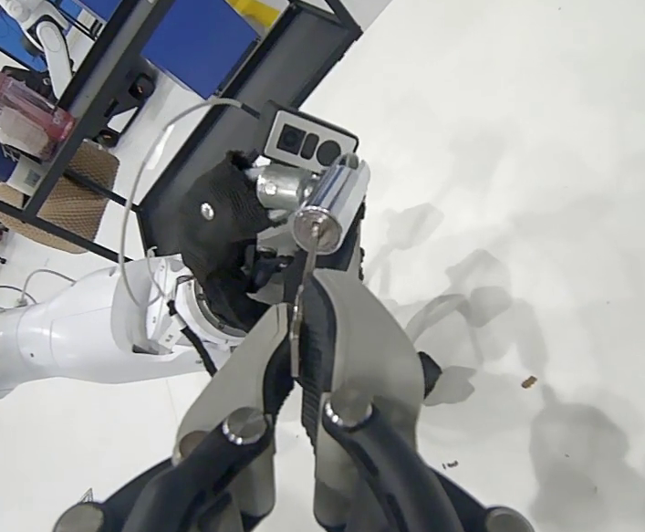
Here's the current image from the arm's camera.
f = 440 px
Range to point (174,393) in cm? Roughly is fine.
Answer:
151 centimetres
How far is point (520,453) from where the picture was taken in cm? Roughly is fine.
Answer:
28 centimetres
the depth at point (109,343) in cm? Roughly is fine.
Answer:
35 centimetres
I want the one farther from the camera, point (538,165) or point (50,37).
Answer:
Point (50,37)
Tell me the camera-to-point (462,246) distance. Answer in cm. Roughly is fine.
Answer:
38 centimetres
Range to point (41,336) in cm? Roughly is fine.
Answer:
38 centimetres
